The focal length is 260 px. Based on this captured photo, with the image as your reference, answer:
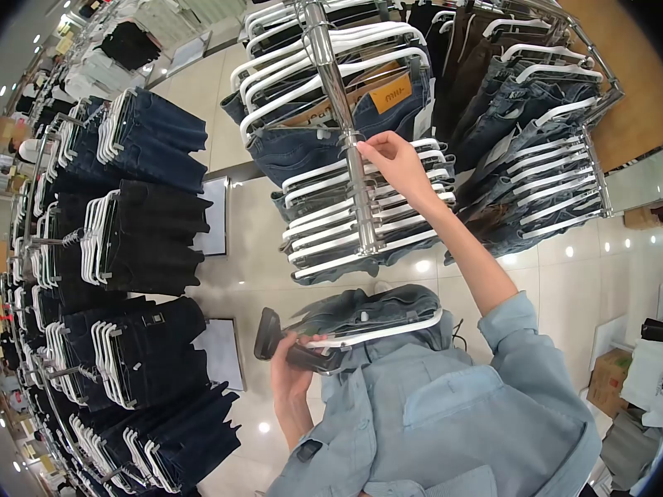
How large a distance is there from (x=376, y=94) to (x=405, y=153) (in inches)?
5.55

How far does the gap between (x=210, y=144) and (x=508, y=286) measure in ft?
7.097

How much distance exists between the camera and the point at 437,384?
0.818 ft

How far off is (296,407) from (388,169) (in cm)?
41.3

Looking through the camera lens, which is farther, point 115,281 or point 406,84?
point 115,281

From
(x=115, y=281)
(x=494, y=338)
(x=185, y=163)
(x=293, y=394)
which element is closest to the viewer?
(x=494, y=338)

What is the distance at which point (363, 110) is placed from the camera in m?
0.426

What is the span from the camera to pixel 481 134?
0.505 meters

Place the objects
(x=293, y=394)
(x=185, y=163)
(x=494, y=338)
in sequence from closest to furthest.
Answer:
(x=494, y=338) < (x=293, y=394) < (x=185, y=163)

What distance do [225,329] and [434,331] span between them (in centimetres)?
164.4

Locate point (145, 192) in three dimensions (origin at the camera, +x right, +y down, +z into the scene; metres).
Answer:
(-0.732, -0.231, 0.802)

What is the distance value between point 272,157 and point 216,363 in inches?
69.76

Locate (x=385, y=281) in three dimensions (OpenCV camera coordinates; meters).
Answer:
(0.338, 0.208, 1.575)

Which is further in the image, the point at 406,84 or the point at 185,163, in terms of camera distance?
the point at 185,163

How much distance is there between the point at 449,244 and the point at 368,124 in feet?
0.938

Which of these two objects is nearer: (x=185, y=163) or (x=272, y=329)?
(x=272, y=329)

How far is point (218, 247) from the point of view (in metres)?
1.780

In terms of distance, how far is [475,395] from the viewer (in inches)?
8.29

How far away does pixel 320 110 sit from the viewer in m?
0.422

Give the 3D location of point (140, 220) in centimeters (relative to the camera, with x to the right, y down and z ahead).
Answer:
(-76.2, -12.0, 81.0)

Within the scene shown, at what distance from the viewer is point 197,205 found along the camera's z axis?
1.155m

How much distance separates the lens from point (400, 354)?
1.295ft

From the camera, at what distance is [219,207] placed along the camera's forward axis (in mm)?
1761
